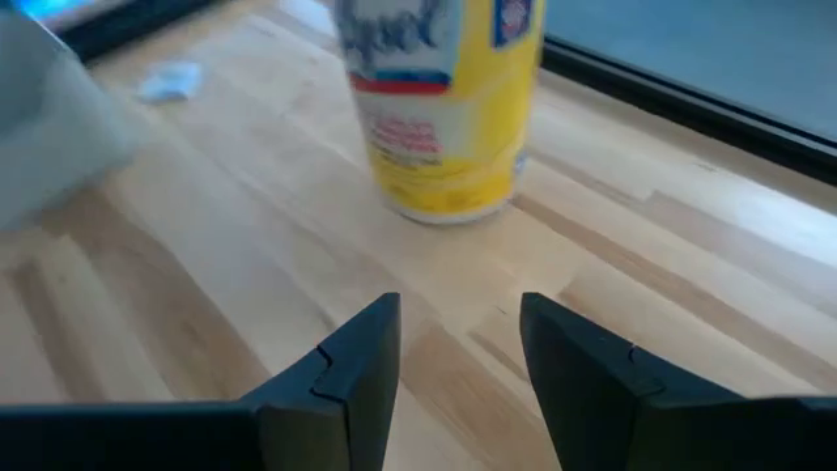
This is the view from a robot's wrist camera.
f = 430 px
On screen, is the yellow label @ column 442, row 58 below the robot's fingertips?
no
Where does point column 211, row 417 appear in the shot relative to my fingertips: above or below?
below
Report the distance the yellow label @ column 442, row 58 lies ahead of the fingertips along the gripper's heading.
0.099 m
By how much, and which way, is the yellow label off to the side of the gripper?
left 0.004 m
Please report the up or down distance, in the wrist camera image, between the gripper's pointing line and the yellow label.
up 0.063 m
